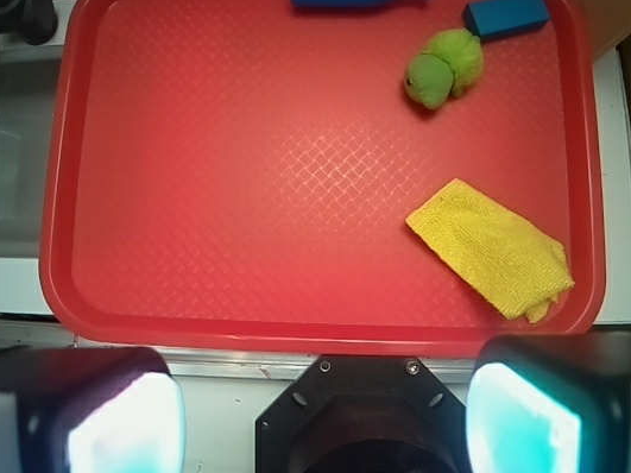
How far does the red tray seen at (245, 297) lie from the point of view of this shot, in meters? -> 0.295 meters.
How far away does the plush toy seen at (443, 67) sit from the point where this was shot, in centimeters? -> 28.4 centimeters.
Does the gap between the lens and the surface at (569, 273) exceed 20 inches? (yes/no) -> No.
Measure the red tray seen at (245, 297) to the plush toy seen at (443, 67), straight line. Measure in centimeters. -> 22.6 centimeters.
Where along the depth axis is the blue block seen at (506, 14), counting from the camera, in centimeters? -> 29.4 centimeters.
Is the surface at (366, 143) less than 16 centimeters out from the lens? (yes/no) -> No.
